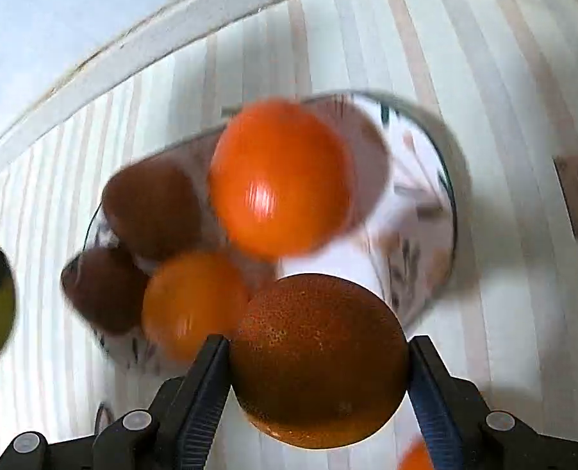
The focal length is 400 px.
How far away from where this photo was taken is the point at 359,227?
8.67 inches

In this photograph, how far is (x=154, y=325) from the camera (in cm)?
20.8

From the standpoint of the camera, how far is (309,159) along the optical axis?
0.172m

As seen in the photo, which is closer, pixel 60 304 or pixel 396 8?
pixel 396 8

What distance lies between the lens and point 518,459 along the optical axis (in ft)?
0.187

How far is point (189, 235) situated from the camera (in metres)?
0.247

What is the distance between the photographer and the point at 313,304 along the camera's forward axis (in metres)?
0.107

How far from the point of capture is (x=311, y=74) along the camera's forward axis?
0.271 meters

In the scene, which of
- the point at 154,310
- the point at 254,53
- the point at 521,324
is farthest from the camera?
the point at 254,53

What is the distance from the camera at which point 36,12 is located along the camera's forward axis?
27.7 cm

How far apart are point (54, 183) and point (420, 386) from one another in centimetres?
44.9

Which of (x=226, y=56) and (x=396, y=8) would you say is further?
(x=226, y=56)

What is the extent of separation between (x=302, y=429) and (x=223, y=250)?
169 millimetres

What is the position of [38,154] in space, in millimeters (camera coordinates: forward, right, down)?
(450, -339, -109)

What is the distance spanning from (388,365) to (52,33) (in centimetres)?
41.4

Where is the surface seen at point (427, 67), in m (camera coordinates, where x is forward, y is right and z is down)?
(0.232, 0.089, -0.110)

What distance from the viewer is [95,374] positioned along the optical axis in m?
0.304

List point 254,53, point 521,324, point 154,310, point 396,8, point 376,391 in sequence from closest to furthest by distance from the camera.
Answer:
point 376,391 → point 521,324 → point 154,310 → point 396,8 → point 254,53

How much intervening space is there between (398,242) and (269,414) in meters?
0.130

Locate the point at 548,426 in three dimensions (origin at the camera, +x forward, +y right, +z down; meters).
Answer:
(0.154, 0.131, 0.098)

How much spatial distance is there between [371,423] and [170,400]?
54mm

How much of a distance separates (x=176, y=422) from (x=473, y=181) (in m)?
0.192

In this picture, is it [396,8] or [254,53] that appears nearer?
[396,8]
